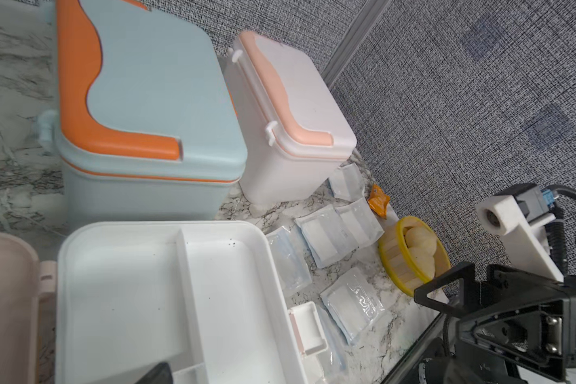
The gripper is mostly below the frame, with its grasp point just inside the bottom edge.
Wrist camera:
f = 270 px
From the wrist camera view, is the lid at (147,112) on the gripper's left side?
Yep.
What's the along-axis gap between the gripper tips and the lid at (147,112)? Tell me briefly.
About 183 mm along the axis.
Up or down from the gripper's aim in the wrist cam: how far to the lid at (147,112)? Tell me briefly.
A correction of 61 mm up.
